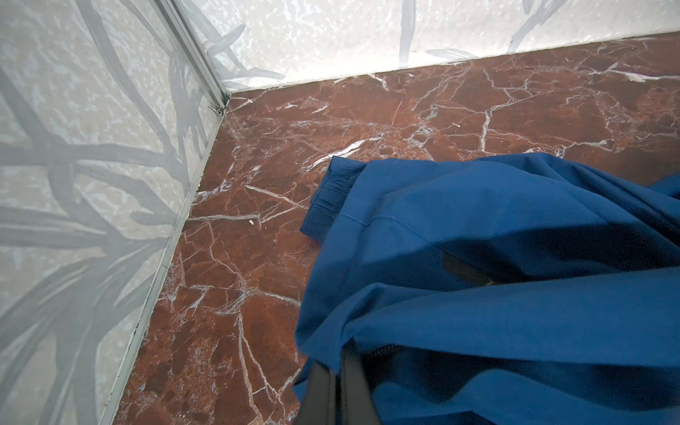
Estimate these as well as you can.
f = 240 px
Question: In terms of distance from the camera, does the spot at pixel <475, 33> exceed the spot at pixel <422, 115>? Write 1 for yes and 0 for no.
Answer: 1

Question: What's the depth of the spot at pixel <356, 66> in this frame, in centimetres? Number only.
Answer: 48.1

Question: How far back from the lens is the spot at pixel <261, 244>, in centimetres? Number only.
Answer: 29.8

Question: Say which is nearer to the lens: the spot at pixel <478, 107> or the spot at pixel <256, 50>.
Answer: spot at pixel <478, 107>

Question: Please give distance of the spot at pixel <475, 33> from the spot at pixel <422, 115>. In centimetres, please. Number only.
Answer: 21.3

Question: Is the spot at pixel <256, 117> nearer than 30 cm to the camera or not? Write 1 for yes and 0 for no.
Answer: 0

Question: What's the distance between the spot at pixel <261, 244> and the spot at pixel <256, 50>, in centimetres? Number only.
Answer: 36.8

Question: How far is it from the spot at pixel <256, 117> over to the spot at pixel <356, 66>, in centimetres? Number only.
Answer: 22.3

